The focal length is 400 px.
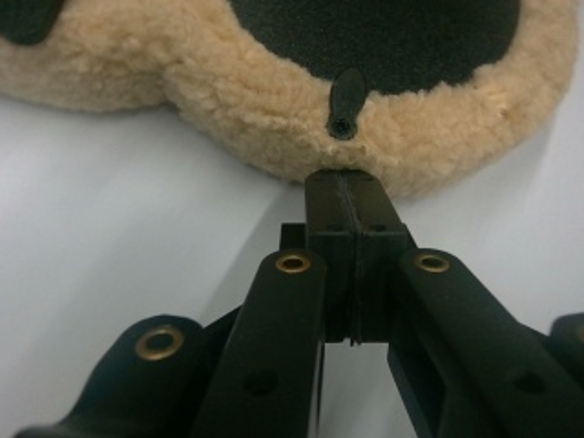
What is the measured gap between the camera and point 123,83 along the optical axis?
0.110m

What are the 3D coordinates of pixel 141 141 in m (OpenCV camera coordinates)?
(-0.046, -0.024, 0.124)

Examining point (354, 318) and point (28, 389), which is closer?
point (354, 318)

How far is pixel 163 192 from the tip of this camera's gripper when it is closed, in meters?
0.050

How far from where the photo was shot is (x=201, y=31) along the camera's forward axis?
0.327 feet

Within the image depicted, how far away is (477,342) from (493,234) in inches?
3.29

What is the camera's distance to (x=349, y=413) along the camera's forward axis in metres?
0.102

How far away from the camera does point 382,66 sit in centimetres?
10.3

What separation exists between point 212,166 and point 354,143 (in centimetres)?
4.9

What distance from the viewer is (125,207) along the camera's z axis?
116 mm

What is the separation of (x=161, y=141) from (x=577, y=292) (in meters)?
0.138

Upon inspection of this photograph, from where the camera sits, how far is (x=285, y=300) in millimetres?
58

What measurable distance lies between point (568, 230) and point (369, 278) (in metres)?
0.094

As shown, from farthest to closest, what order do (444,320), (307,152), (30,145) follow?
(30,145) → (307,152) → (444,320)

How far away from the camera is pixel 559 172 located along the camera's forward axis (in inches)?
5.24

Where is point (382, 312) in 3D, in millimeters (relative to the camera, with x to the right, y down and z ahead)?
(17, 18, 73)

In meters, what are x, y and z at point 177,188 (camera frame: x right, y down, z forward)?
(-0.034, -0.009, 0.120)

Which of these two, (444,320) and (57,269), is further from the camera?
(57,269)

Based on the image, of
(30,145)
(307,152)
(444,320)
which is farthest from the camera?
(30,145)

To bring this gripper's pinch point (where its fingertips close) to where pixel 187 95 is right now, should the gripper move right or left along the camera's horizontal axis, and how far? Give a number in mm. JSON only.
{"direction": "left", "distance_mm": 37}

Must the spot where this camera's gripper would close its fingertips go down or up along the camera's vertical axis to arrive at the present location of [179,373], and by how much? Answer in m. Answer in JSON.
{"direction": "down", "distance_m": 0.025}

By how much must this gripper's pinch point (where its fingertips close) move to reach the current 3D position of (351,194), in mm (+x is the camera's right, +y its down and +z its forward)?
(2, -1, -23)

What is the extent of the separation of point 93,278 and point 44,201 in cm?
2.7

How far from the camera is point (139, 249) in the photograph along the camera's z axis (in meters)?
0.113

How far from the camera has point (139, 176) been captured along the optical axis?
0.120 m

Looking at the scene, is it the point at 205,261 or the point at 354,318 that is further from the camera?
the point at 205,261

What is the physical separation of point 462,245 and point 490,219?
0.046 ft
